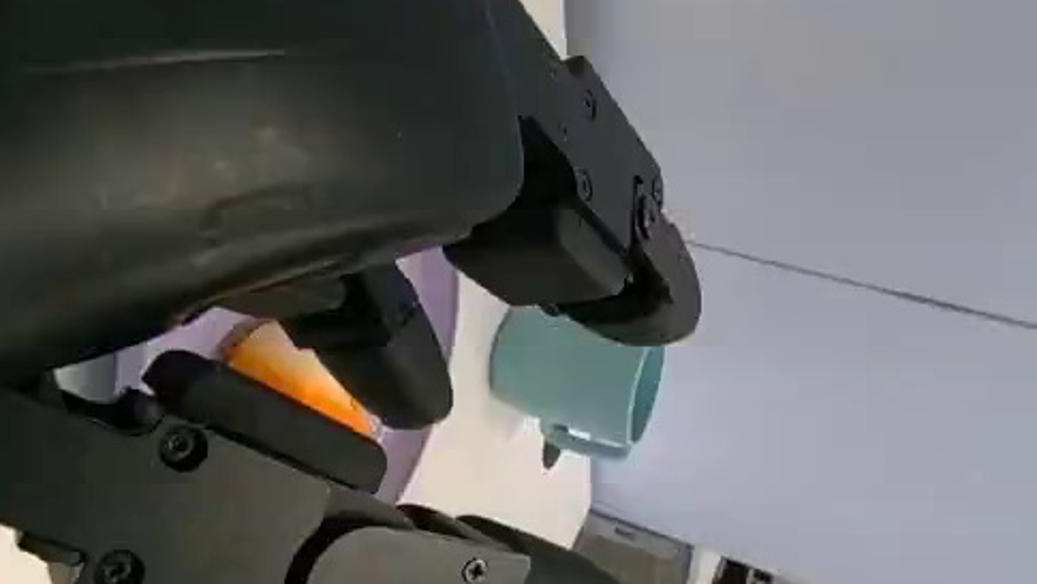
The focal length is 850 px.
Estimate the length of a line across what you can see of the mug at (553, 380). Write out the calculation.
Physical size ≈ 11.6 cm
Edge pixels: (490, 361), (651, 411)
Size in the image = √((651 - 490)² + (411 - 361)²) = 169 px
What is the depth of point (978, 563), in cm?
70.0
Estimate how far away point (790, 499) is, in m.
0.765
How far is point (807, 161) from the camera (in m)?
0.535
